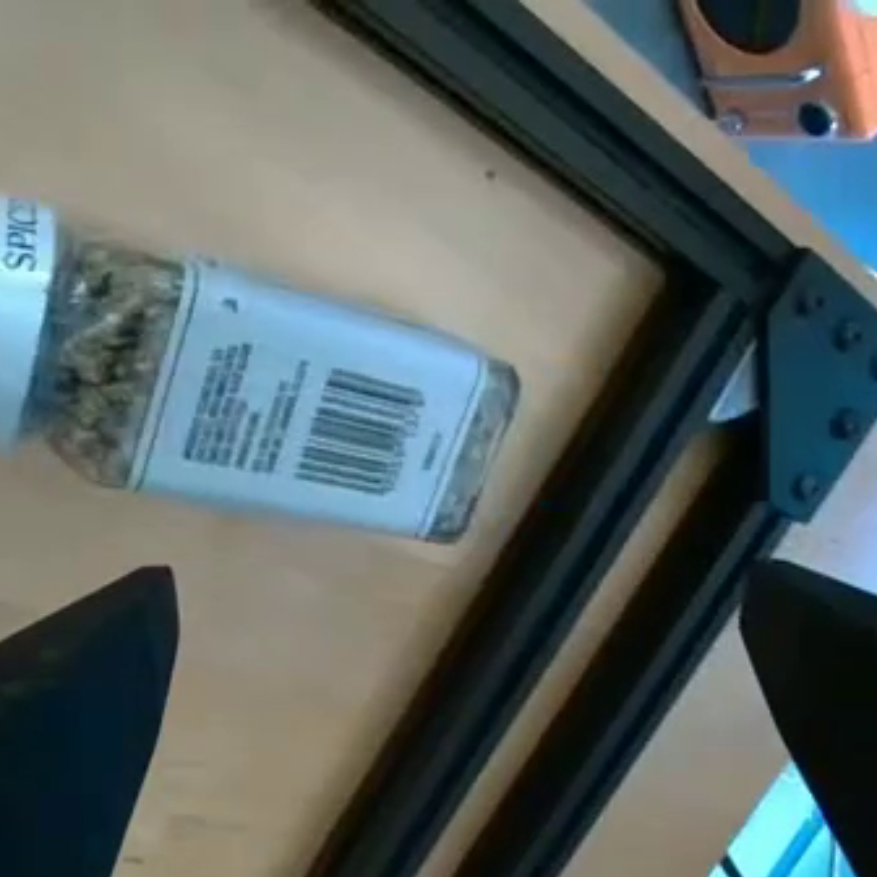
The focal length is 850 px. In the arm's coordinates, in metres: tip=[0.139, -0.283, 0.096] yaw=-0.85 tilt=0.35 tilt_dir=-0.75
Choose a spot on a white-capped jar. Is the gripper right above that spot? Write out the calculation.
White-capped jar: pixel (223, 405)
Where the gripper would land: (321, 472)
Error right in the image ≈ -0.019 m
Error up in the image ≈ 0.015 m
Image right, in the arm's axes = (cos(yaw), sin(yaw)) = (cos(-0.85), sin(-0.85)) = (0.660, -0.751)
Image up, in the arm's axes = (-sin(yaw), cos(yaw)) = (0.751, 0.660)
Move = error right × image right + error up × image up = -0.019 × (0.660, -0.751) + 0.015 × (0.751, 0.660) = (-0.001, 0.024) m
New position = tip + move = (0.139, -0.283) + (-0.001, 0.024) = (0.138, -0.259) m
Distance to move = √((-0.001)² + 0.024²) = 0.024 m
Lined up (within 0.02 m)? 0.024 ≥ 0.02, so no
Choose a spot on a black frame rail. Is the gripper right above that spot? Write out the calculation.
Black frame rail: pixel (593, 685)
Where the gripper would land: (321, 472)
Error right in the image ≈ 0.100 m
Error up in the image ≈ -0.095 m
Image right, in the arm's axes = (cos(yaw), sin(yaw)) = (cos(-0.85), sin(-0.85)) = (0.660, -0.751)
Image up, in the arm's axes = (-sin(yaw), cos(yaw)) = (0.751, 0.660)
Move = error right × image right + error up × image up = 0.100 × (0.660, -0.751) + (-0.095) × (0.751, 0.660) = (-0.005, -0.138) m
New position = tip + move = (0.139, -0.283) + (-0.005, -0.138) = (0.134, -0.421) m
Distance to move = √((-0.005)² + (-0.138)²) = 0.138 m
Lined up (within 0.02 m)? 0.138 ≥ 0.02, so no
